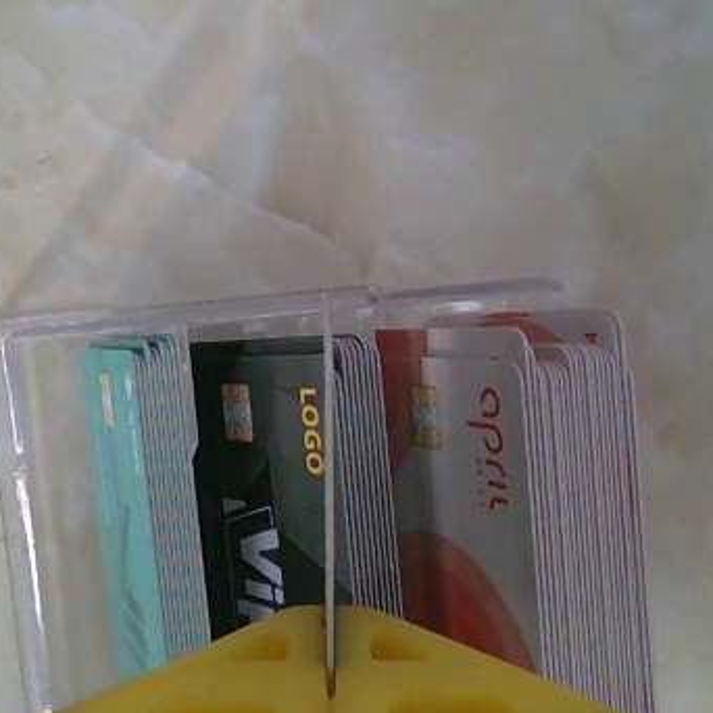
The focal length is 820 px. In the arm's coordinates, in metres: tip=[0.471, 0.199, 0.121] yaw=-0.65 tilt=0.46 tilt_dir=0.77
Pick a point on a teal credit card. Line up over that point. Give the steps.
Teal credit card: at (107, 365)
Where the gripper would land: (299, 543)
Gap right in the image ~ -0.036 m
Gap up in the image ~ 0.032 m
Image right, in the arm's axes = (cos(yaw), sin(yaw)) = (cos(-0.65), sin(-0.65)) = (0.796, -0.605)
Image up, in the arm's axes = (-sin(yaw), cos(yaw)) = (0.605, 0.796)
Move = gap right * image right + gap up * image up = -0.036 * (0.796, -0.605) + 0.032 * (0.605, 0.796) = (-0.009, 0.047) m
Target = tip + move = (0.471, 0.199) + (-0.009, 0.047) = (0.462, 0.246) m
Distance to move = sqrt((-0.009)**2 + 0.047**2) = 0.048 m
Lined up before the move (within 0.02 m)? 0.048 >= 0.02, so no
